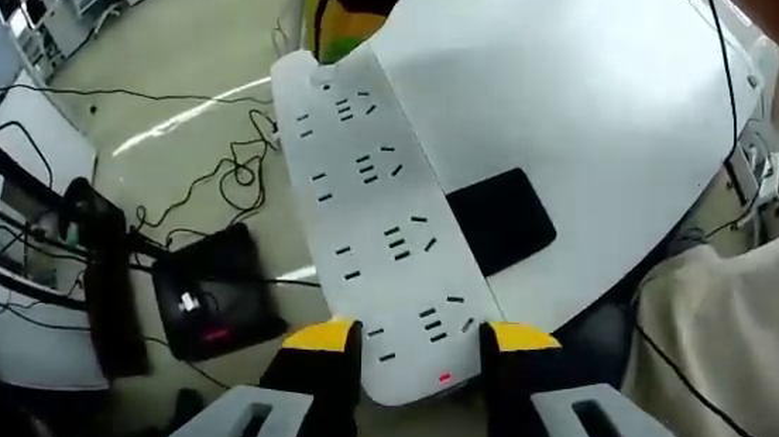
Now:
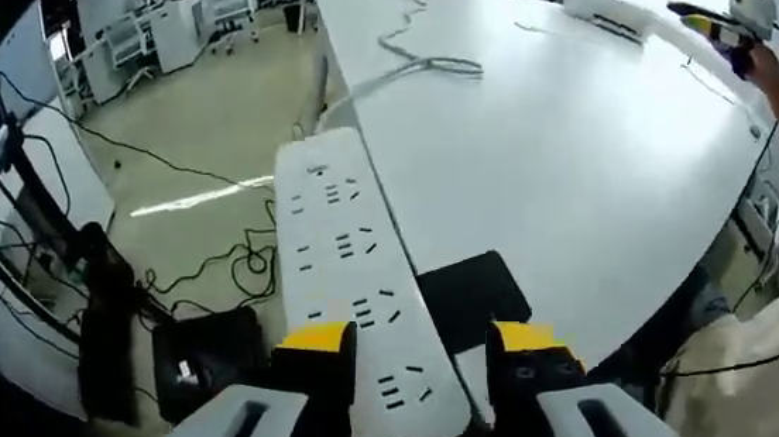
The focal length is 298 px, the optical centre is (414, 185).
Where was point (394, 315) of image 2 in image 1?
[430, 242]
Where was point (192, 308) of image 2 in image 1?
[186, 235]
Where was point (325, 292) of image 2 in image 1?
[350, 222]
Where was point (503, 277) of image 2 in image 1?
[529, 196]
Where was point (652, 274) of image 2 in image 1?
[658, 205]
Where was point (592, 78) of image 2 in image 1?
out of view
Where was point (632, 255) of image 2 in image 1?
[642, 184]
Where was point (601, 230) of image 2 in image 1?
[615, 154]
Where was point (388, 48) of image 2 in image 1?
out of view
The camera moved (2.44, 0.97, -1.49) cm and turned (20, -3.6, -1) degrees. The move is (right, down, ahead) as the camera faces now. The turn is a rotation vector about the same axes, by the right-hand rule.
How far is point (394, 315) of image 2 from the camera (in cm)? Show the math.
Match in image 1: (430, 242)
Lens distortion: too large to triangulate
Depth by eye ≈ 13.6 cm
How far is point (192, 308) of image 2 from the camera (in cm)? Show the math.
Match in image 1: (186, 235)
Lens distortion: too large to triangulate
Depth by eye ≈ 77.7 cm
